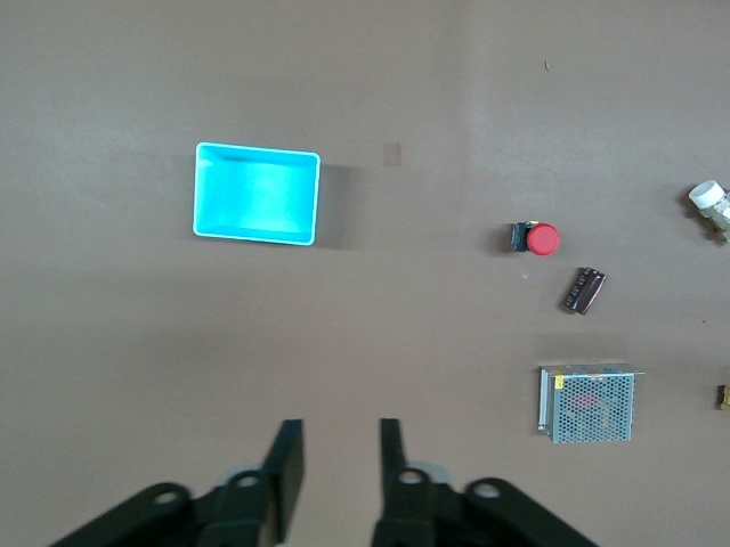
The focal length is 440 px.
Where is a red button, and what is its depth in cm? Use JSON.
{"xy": [543, 236], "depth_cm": 52.4}
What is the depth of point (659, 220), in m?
0.60
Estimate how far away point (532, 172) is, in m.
0.59
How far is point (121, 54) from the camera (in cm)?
55.8
